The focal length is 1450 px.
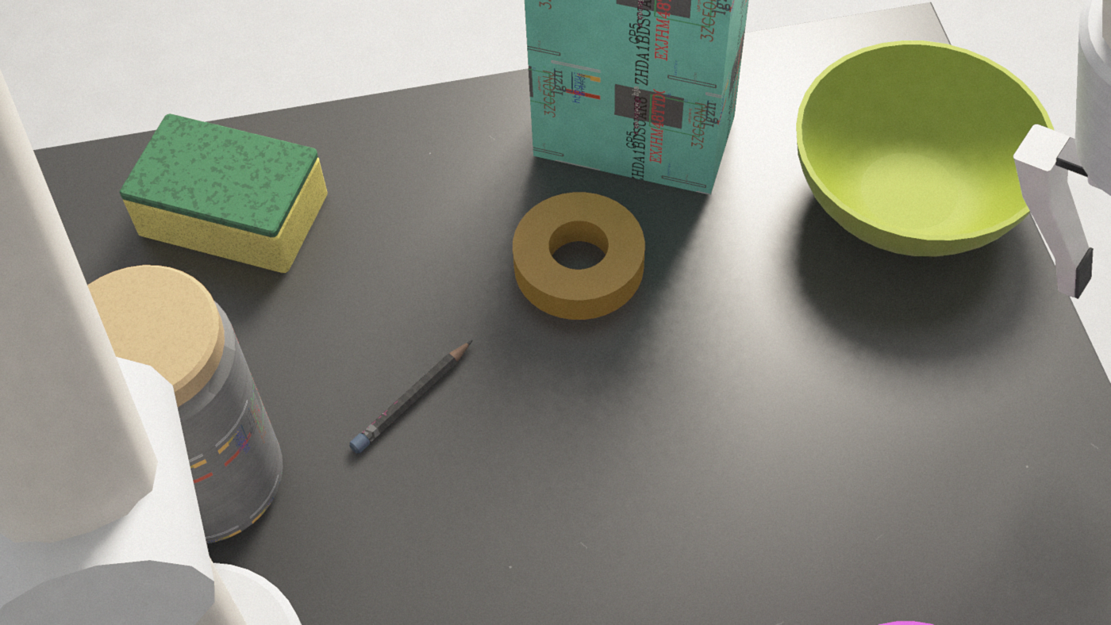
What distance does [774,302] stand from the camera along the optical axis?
0.771 meters

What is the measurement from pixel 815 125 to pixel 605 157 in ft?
0.384

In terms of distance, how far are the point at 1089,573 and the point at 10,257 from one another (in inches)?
20.70

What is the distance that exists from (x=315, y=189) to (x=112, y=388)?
14.85 inches

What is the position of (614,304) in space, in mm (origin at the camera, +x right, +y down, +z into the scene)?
(31, -4, 765)

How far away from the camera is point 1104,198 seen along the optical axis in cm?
178.4

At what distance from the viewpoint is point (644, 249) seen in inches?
31.17

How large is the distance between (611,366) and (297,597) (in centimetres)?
19.6

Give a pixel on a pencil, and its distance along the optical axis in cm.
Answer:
(407, 400), 73.6 cm

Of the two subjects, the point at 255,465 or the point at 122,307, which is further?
the point at 255,465

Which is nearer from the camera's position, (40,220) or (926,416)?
(40,220)

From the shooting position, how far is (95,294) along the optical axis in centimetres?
61.7

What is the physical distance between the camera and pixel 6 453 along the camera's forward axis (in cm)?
41.0

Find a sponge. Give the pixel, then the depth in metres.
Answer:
(225, 192), 0.770 metres

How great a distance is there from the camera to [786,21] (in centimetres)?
195.8

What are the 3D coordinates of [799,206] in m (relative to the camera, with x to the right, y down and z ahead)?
(0.136, -0.059, 0.805)

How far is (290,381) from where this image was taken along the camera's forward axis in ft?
2.467

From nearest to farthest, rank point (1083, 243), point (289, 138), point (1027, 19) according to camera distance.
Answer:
1. point (1083, 243)
2. point (289, 138)
3. point (1027, 19)

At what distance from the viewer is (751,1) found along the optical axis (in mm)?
1979
